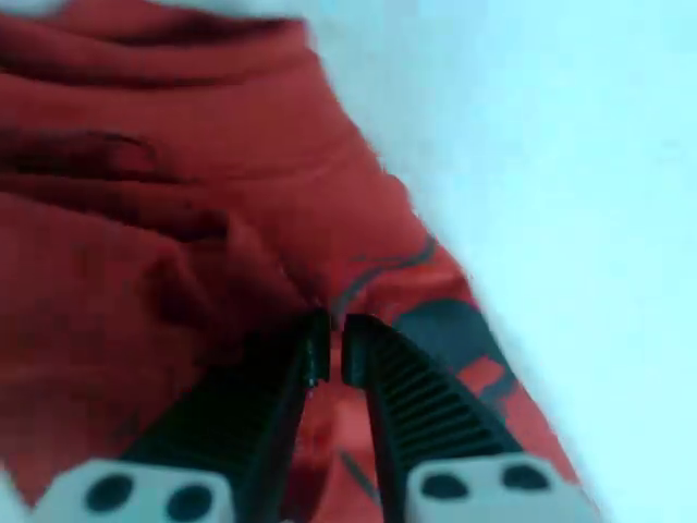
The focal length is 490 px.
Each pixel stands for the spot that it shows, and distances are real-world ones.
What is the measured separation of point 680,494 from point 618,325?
0.071 metres

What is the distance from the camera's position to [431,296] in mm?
140

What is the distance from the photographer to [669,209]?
0.146m

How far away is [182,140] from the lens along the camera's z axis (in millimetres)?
117

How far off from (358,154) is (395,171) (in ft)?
0.041

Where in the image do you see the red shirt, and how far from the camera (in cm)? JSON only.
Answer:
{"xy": [164, 218], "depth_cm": 12.4}

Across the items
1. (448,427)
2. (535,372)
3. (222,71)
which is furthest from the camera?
(535,372)

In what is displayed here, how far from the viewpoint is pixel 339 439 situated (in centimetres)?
14.0

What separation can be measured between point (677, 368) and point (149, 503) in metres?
0.159

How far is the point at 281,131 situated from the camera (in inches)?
4.78

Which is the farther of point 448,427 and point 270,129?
point 270,129

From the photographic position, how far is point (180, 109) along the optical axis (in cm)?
11.6

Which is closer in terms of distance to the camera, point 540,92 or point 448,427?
point 448,427

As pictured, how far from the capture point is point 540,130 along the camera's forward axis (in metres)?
0.137

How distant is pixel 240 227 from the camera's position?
126 millimetres

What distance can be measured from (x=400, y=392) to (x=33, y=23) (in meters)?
0.112

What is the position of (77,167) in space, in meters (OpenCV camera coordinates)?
(-0.066, -0.023, 0.117)

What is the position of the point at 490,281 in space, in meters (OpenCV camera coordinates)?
(0.039, 0.006, 0.144)
